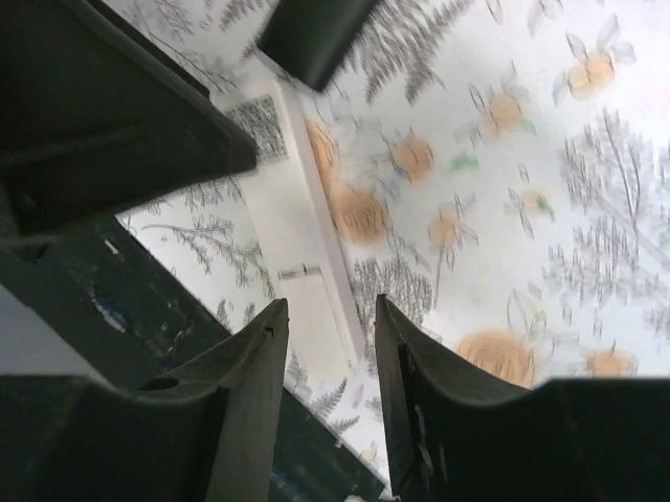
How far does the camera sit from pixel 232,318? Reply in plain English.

Its depth is about 256 mm.

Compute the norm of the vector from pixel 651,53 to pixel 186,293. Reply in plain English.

Just about 263 mm.

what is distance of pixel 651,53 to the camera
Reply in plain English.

I'd say 155 mm.

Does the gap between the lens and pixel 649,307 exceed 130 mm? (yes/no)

yes

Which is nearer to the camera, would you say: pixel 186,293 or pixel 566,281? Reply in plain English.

Pixel 566,281, it seems.

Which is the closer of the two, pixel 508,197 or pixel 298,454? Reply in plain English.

That's pixel 508,197.

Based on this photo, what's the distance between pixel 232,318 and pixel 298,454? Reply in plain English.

Somewhere around 109 mm.

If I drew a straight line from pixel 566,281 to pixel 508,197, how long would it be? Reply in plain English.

Roughly 49 mm in a straight line.

